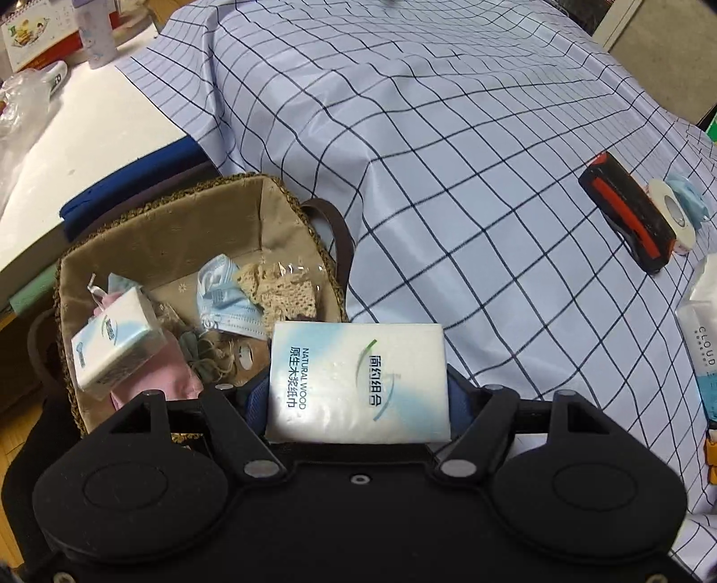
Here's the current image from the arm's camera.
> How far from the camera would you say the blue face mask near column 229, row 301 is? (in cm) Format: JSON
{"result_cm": 26.7}
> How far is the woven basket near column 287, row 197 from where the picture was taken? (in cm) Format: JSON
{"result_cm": 27.5}
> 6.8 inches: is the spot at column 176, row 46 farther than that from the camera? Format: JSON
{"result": true}
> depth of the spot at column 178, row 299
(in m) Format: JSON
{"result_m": 0.307}
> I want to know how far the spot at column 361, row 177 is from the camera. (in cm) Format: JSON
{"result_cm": 22.5}
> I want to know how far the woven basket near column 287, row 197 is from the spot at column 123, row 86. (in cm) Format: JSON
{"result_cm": 39.1}
